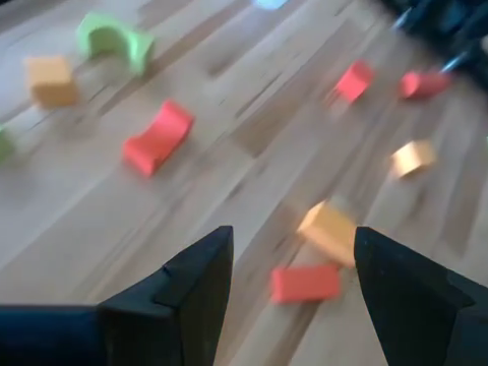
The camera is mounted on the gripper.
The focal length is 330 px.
The red oblong block at (x=304, y=284), relative to the gripper: left side or right side?
=> right
The gripper must shift which way to line up with the light green block at (x=106, y=36), left or right?
=> left
What does the arm have to do, in the gripper's frame, to bring its fingertips to the orange brick at (x=51, y=81) in centimetres? Count right and up and forward as positive.
=> -18.8, 4.5, 18.0
Would the jaws have to travel up or down in the wrist-cam image to be aimed directly at the light green block at (x=106, y=36)?
=> up
